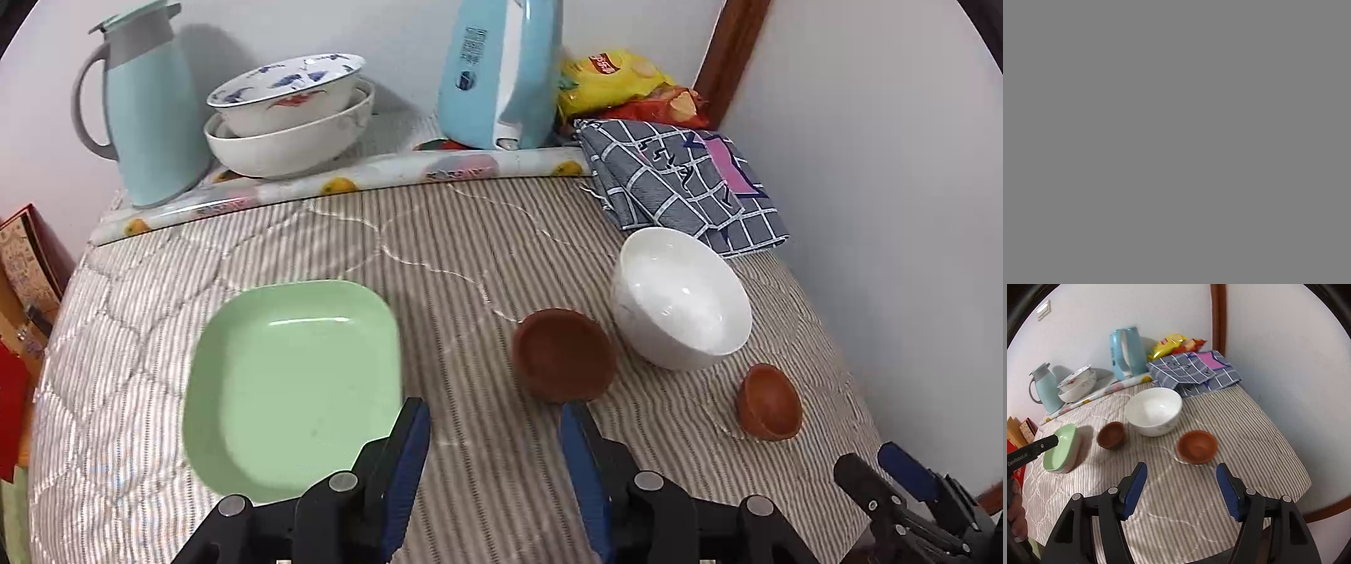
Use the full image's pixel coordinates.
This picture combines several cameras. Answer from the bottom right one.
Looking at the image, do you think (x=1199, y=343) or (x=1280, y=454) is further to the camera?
(x=1199, y=343)

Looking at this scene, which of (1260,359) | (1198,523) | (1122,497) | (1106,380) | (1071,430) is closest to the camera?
(1122,497)

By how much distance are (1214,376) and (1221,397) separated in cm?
7.9

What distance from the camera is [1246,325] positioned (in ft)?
1.147

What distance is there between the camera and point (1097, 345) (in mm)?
408

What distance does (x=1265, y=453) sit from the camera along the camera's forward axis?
244 millimetres

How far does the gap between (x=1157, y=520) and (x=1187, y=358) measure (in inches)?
17.53

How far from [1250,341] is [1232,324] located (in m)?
0.135

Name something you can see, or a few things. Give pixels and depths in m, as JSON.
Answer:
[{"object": "smaller orange-brown bowl", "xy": [1197, 446], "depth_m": 0.252}, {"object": "checked grey cloth", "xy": [1194, 372], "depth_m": 0.389}, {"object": "large white bowl", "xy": [1154, 411], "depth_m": 0.307}, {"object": "dark brown bowl", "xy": [1111, 435], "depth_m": 0.279}]

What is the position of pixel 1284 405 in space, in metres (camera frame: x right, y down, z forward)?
(0.348, -0.086, 0.342)

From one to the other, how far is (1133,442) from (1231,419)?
23.4cm

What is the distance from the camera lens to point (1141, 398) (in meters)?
0.296

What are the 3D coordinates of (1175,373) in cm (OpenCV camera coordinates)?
(-1.9, -17.1, 37.0)

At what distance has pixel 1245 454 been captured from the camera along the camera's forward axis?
0.810ft

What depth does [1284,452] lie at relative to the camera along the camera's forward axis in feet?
0.782

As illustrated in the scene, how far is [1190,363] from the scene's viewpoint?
0.396 metres

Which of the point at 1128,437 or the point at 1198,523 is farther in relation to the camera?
the point at 1128,437

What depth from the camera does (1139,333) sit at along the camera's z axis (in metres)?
0.443
